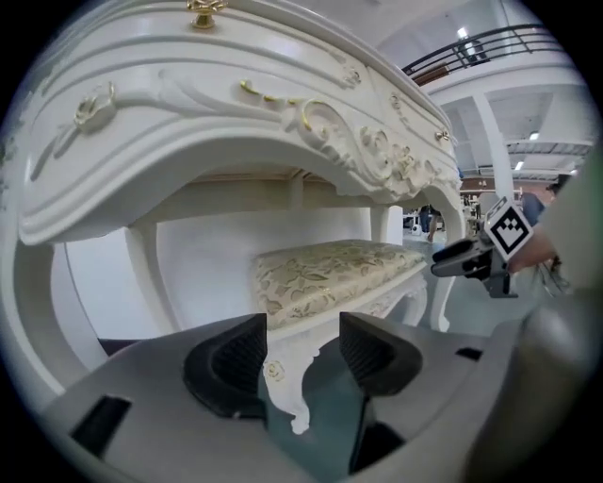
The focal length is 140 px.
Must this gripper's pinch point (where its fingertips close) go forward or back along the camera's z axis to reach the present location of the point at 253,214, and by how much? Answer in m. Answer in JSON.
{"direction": "forward", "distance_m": 0.361}

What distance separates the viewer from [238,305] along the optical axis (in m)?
0.492

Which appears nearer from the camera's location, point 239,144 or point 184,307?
point 239,144

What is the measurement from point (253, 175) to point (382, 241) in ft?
2.073

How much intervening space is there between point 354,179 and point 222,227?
44.2cm

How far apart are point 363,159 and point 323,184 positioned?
383 mm

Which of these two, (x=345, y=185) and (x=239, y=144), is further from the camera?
(x=345, y=185)

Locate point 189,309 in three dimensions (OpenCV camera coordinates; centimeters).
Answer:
(-41.5, 25.0, 40.9)

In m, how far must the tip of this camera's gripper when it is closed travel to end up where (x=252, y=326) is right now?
0.051

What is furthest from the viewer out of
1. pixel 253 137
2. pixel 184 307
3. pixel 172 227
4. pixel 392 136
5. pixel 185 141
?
pixel 184 307

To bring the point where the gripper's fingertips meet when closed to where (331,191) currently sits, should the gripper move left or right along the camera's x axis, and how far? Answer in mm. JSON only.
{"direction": "right", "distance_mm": 95}

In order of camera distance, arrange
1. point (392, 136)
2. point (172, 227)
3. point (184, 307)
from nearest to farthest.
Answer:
point (392, 136) < point (172, 227) < point (184, 307)

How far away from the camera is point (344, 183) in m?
0.124

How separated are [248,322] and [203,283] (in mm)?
474

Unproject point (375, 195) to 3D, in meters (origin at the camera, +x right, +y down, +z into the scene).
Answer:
(0.077, -0.049, 0.135)

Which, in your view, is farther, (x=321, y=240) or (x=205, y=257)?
(x=321, y=240)

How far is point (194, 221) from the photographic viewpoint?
383mm

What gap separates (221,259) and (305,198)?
13.79 inches

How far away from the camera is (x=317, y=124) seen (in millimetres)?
79

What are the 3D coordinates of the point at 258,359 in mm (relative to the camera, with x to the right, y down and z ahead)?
(-31, 83, 80)

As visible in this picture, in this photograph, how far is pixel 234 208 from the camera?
0.372 metres

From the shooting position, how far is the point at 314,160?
0.326 feet

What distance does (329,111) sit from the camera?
0.083m

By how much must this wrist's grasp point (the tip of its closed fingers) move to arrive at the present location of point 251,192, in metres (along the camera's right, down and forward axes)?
(-0.156, -0.196, 0.272)

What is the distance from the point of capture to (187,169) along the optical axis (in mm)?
66

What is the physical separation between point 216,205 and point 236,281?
0.278 meters

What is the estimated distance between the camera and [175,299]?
382 millimetres
